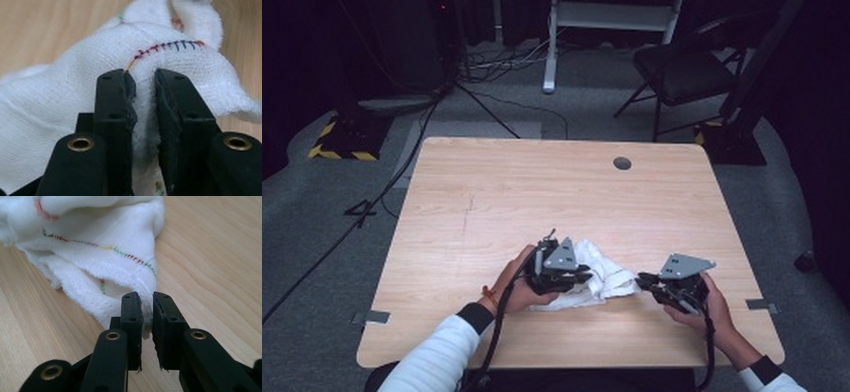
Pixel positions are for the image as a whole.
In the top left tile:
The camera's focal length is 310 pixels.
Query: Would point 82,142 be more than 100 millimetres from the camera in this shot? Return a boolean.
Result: False
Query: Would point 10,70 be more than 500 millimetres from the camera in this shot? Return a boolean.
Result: False
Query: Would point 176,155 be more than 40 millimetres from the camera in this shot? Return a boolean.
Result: True
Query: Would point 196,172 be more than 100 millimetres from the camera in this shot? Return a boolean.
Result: False
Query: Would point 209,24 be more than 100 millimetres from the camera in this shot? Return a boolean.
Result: True
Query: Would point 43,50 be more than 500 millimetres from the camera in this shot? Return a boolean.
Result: False
